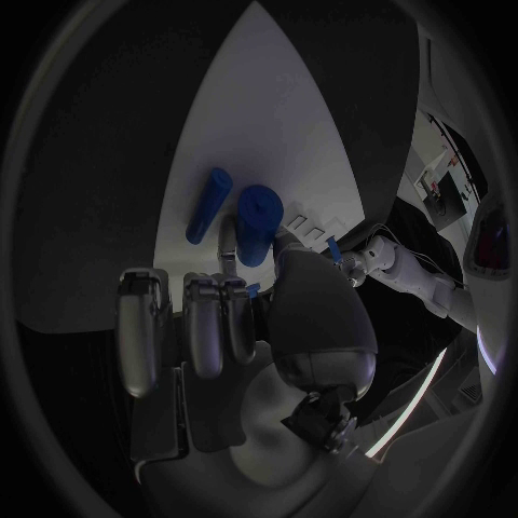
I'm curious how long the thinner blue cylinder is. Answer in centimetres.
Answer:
around 5.0 cm
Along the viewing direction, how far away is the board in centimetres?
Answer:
around 6.4 cm
